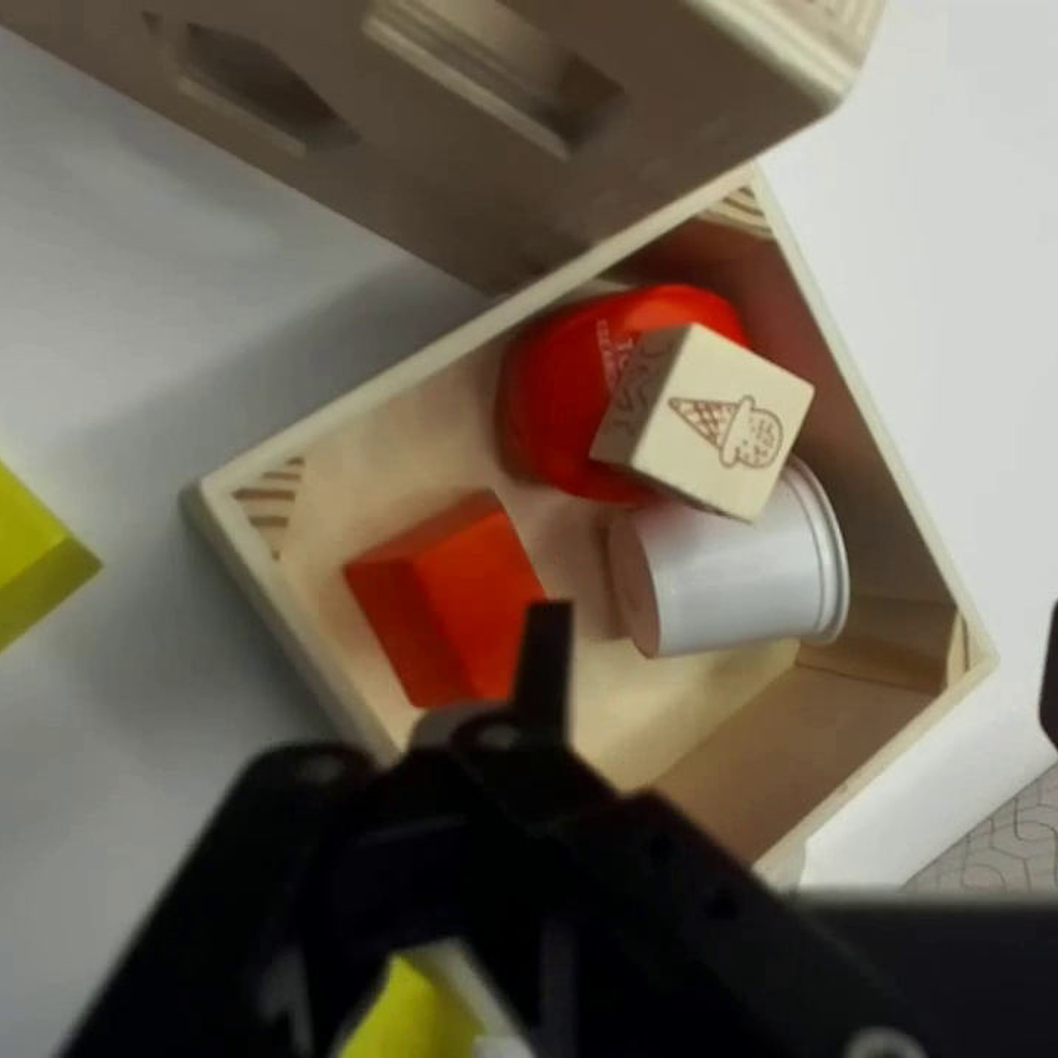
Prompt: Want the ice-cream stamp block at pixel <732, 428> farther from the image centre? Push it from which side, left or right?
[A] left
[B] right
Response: [A] left

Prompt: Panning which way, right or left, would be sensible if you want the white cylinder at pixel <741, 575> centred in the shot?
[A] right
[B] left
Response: [A] right

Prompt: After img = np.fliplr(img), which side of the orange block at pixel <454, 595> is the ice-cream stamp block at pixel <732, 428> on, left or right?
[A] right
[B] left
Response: [B] left

